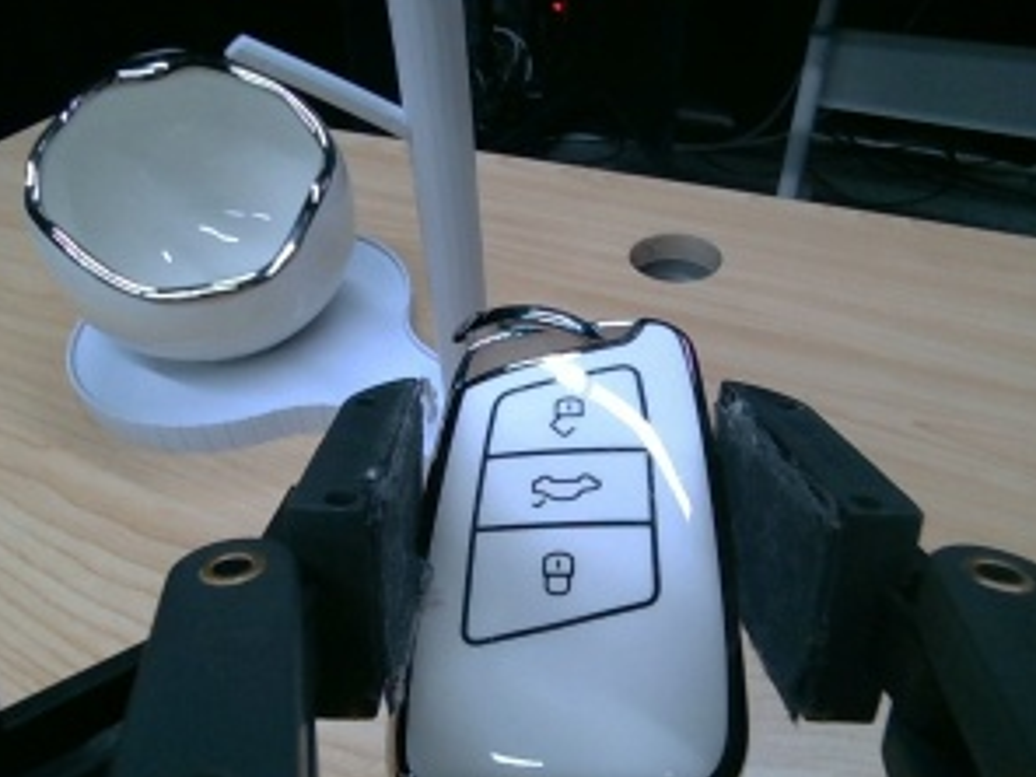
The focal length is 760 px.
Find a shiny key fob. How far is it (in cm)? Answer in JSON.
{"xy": [572, 705], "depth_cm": 8.0}
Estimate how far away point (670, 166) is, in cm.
183.6
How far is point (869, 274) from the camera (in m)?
0.392
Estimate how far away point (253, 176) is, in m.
0.367
